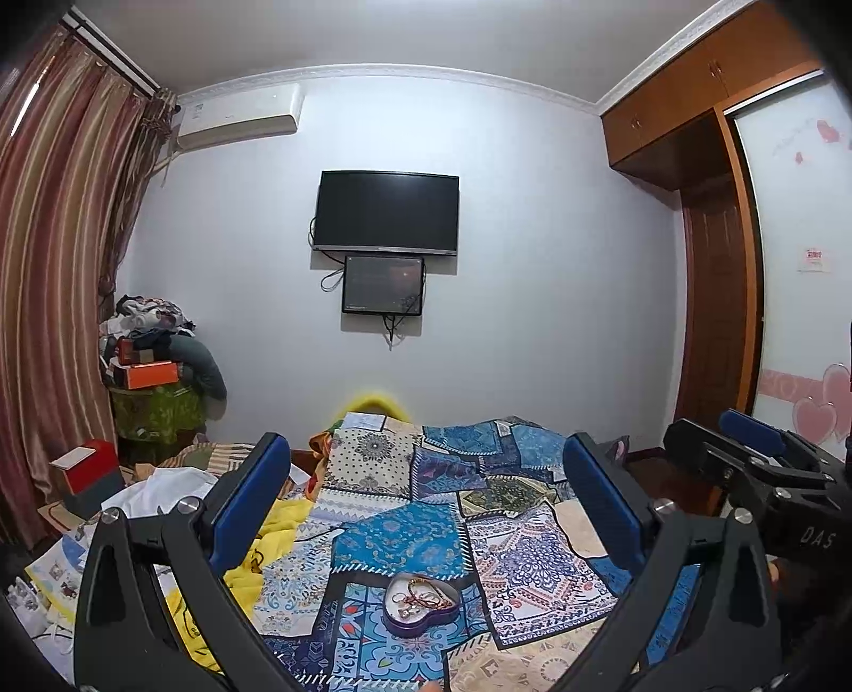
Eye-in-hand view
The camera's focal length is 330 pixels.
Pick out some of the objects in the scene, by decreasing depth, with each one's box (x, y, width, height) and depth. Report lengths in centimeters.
small black monitor: [342, 255, 83, 61]; 158.3 cm
black flat-screen TV: [313, 171, 146, 84]; 153.8 cm
brown wooden door: [602, 95, 40, 70]; 151.6 cm
white air conditioner: [177, 84, 127, 66]; 135.5 cm
yellow cloth: [166, 499, 147, 173]; 50.1 cm
heart-shaped jewelry box: [383, 572, 78, 66]; 31.9 cm

